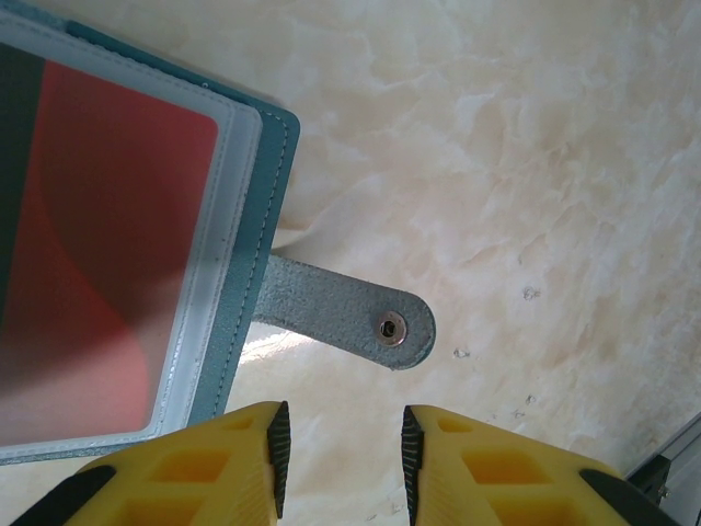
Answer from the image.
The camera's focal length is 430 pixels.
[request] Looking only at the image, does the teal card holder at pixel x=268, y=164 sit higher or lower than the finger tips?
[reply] higher
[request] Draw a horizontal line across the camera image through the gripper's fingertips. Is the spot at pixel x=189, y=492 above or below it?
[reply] below
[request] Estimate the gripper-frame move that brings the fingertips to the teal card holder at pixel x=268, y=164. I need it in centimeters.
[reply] left by 2.2 centimeters, up by 4.5 centimeters, forward by 5.1 centimeters
